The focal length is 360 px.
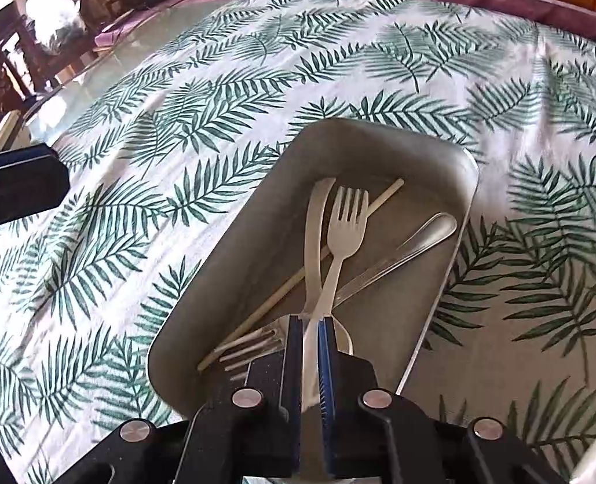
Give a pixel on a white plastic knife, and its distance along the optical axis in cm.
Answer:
(314, 221), 23.2 cm

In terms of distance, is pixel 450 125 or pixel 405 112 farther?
pixel 405 112

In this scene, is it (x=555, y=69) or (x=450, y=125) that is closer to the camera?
(x=450, y=125)

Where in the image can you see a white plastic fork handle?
[313, 366]

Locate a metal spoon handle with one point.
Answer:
[426, 235]

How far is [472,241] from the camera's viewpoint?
0.223 metres

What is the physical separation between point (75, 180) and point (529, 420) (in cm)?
49.9

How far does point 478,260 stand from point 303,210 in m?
0.130

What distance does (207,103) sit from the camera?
0.387 metres

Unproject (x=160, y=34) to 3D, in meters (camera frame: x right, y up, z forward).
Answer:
(-0.290, 0.433, 0.617)

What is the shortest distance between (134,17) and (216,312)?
1.518 m

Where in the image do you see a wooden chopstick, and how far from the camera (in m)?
[385,198], 0.248 m

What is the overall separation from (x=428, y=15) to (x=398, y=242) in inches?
15.93

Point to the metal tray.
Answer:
(449, 166)

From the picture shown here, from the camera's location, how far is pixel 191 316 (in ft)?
0.622

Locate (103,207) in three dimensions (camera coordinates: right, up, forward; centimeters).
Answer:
(-20.1, 3.5, 33.1)

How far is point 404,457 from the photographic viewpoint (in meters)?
0.060

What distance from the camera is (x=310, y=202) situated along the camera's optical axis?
0.806 feet

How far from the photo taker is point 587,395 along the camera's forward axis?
0.147 metres

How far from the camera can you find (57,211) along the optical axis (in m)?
0.352

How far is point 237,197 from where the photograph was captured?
0.293 metres
